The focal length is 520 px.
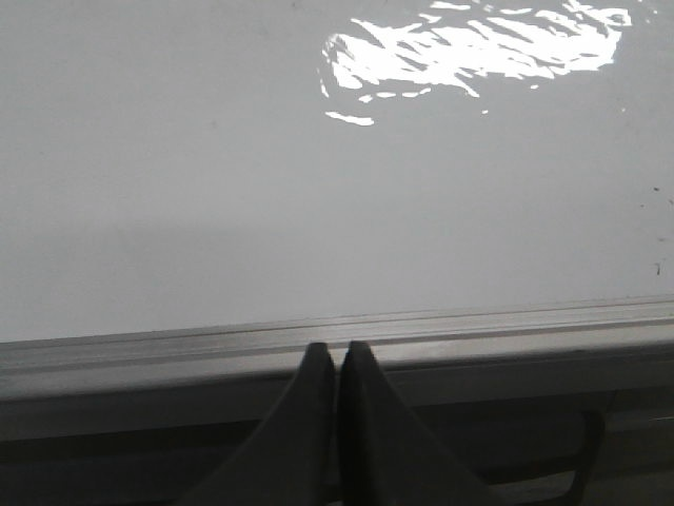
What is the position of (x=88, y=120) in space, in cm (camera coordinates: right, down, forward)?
(-9.8, -4.4, 20.6)

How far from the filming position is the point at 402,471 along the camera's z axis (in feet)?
0.222

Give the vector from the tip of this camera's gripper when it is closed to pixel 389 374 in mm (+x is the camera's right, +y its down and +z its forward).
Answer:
(19, 20, 77)

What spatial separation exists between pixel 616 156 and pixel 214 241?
0.165 meters

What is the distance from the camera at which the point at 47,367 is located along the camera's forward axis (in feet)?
0.585

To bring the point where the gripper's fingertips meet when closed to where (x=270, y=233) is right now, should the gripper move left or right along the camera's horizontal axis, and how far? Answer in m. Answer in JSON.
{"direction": "left", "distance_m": 0.026}

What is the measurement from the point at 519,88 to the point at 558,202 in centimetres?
5.0

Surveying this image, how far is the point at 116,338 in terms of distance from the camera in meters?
0.184

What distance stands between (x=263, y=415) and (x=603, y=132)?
0.177 m

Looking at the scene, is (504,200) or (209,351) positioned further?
(504,200)

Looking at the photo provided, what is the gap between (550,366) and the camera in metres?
0.201

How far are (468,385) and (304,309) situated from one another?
0.231ft

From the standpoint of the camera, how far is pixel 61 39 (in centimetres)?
20.8

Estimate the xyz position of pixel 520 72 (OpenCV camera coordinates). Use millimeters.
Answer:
(76, -66, 216)

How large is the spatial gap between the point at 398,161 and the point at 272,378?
9.7cm

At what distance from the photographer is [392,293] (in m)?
0.200

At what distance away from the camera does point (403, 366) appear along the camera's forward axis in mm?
191

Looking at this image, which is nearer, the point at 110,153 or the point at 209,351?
the point at 209,351

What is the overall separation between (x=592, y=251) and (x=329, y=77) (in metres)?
0.126

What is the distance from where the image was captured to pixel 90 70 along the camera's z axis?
208 mm

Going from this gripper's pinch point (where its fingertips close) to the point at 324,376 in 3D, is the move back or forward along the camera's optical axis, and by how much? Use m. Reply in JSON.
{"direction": "back", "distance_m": 0.022}

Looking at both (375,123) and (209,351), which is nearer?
(209,351)

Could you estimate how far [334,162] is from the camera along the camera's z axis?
20.8cm

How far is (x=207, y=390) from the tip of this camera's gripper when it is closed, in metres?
0.085

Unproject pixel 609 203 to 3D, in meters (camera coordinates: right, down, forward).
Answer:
(0.109, -0.011, 0.210)
